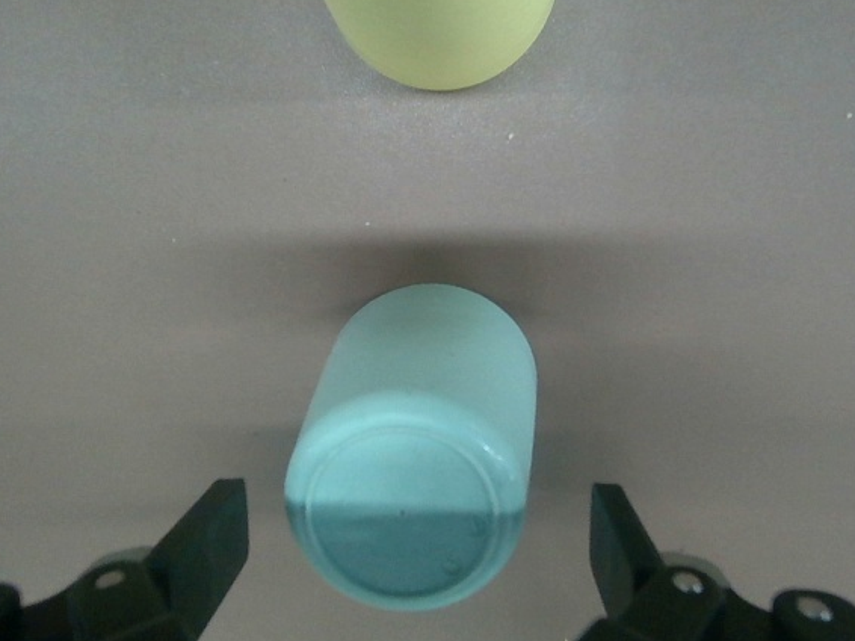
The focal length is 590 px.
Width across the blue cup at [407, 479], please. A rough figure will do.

roughly 55 mm

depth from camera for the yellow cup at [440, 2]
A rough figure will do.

roughly 126 mm

